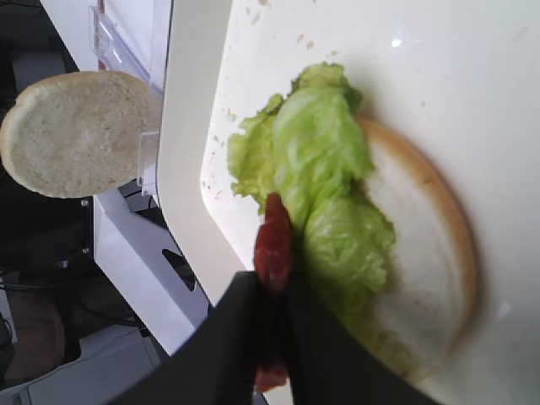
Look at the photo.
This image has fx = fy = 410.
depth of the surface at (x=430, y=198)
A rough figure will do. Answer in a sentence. The z-distance from the camera to the surface at (x=430, y=198) is 108 millimeters.
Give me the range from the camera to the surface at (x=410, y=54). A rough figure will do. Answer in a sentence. In camera coordinates, the surface at (x=410, y=54) has a depth of 117 millimeters.
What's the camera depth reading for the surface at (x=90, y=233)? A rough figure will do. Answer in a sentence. The surface at (x=90, y=233) has a depth from the camera of 423 millimeters.
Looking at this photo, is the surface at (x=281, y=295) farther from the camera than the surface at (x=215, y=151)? no
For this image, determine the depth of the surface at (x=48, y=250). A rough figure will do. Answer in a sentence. The distance from the camera to the surface at (x=48, y=250) comes out to 420 millimeters.
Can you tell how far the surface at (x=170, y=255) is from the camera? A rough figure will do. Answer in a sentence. Along the camera's viewing axis, the surface at (x=170, y=255) is 426 millimeters out.
